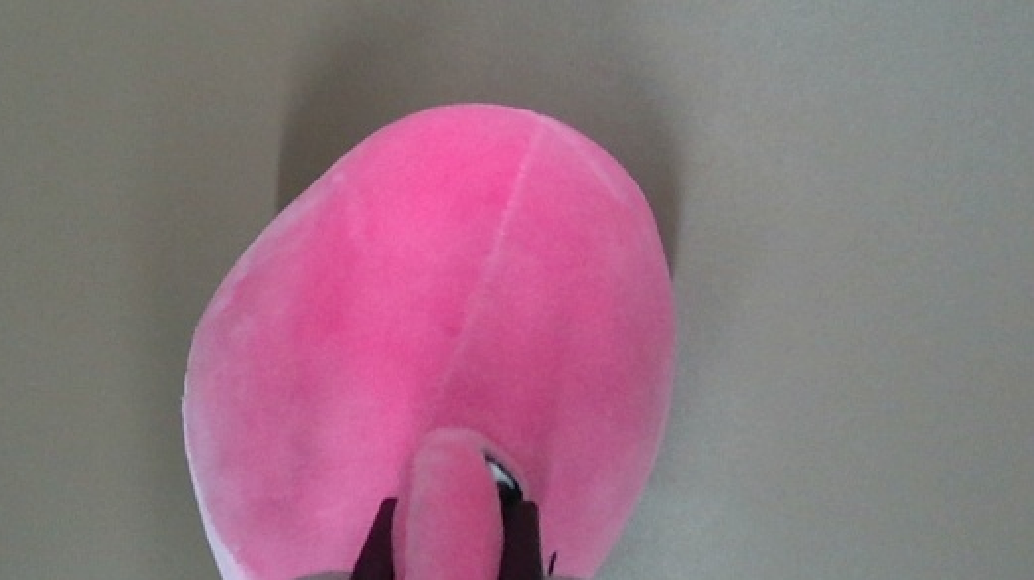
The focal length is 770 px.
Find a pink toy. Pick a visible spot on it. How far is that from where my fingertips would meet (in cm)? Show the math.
Where the fingertips would meet: at (457, 579), depth: about 16.4 cm
Pink toy: at (456, 302), depth: about 17.1 cm
Ahead = object depth - fingertip depth = 17.1 - 16.4 = 0.7 cm
Right of the fingertips: about 0.0 cm
Down from the fingertips: about -5.9 cm
Straight-line distance = sqrt(ahead^2 + right^2 + down^2) = sqrt(0.7^2 + 0.0^2 + (-5.9)^2) = 5.9 cm
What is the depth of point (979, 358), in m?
0.258
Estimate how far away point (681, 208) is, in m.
0.264
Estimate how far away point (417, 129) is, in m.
0.192
